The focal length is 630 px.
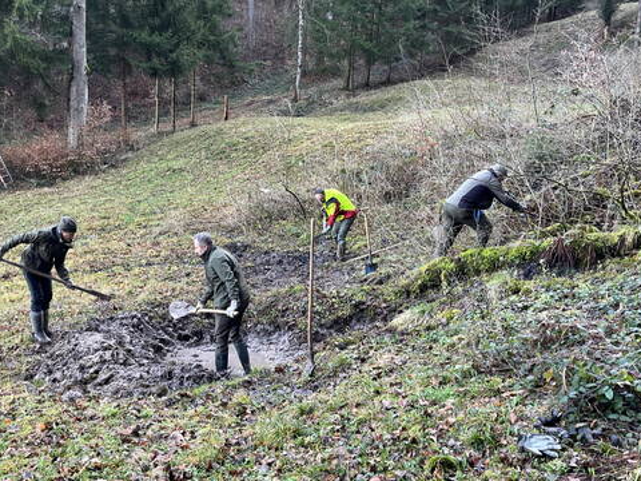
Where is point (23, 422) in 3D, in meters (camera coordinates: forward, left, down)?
(6.55, 3.19, 1.96)

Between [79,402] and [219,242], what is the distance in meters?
8.00

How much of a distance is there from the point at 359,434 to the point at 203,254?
3.32 m

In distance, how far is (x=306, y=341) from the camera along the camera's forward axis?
912 centimetres

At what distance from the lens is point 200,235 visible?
25.8 ft

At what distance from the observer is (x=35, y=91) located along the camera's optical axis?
2830cm

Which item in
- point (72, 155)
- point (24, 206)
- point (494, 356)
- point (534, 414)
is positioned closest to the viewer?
point (534, 414)

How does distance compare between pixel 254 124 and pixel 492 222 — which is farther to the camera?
pixel 254 124

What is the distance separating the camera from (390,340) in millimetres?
7962

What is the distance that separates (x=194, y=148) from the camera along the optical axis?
2447 centimetres

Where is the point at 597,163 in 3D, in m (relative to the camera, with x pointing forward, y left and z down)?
(9.83, -4.15, -1.16)

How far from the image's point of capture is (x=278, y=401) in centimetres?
687

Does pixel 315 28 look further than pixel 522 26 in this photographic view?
No

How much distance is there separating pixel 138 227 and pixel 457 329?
38.2 ft

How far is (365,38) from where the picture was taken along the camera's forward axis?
108ft

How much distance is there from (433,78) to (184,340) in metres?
28.5

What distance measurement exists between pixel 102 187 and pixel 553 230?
661 inches

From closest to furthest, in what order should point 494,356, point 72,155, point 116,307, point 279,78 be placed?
1. point 494,356
2. point 116,307
3. point 72,155
4. point 279,78

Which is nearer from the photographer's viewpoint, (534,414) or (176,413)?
(534,414)

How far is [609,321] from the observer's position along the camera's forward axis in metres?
6.29

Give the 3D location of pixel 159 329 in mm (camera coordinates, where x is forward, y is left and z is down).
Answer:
(9840, 2559, 1412)

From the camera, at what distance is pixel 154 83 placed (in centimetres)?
3841

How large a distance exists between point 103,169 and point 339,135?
988 cm
